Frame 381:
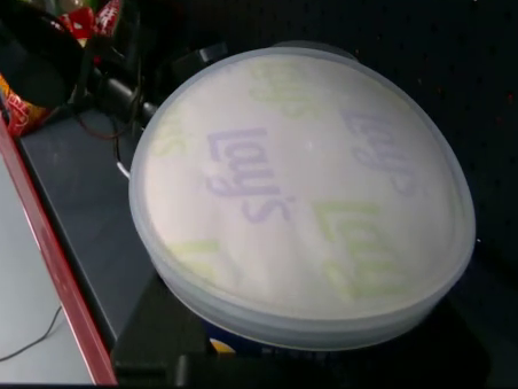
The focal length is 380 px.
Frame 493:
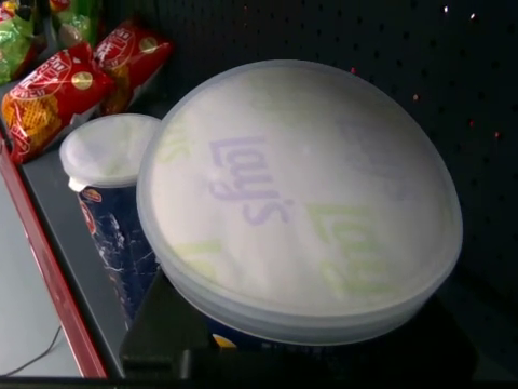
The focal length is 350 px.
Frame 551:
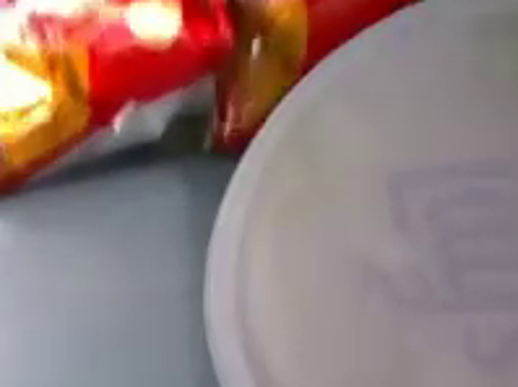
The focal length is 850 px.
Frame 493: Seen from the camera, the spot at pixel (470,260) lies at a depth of 0.35 m.
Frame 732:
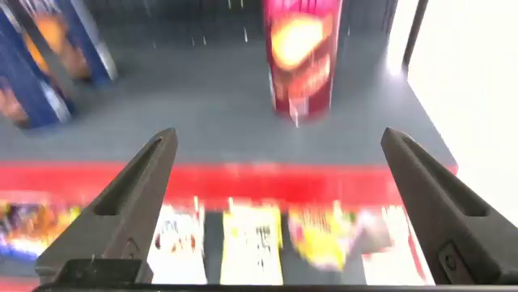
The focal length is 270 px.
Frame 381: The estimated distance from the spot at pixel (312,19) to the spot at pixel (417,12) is 0.12 m.
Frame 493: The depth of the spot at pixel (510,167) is 0.29 m.
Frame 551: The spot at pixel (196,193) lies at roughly 0.55 m from the camera.
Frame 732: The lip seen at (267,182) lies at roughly 0.28 m from the camera.
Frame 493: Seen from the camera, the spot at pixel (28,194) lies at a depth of 0.49 m.
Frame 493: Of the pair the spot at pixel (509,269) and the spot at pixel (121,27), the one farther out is the spot at pixel (121,27).
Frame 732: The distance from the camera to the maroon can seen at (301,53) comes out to 0.26 m.
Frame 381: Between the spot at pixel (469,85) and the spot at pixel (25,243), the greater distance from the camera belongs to the spot at pixel (25,243).
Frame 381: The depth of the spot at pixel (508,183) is 0.31 m.
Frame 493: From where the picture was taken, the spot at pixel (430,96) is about 0.32 m away.
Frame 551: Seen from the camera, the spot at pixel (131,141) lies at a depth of 0.59 m.
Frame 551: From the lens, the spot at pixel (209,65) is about 0.52 m away.
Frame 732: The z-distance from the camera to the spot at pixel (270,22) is 0.25 m.
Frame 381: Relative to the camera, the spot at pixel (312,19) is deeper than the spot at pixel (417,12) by 0.09 m.
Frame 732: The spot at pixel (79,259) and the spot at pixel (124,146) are 0.27 m apart.
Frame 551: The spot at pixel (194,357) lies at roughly 0.43 m from the camera.
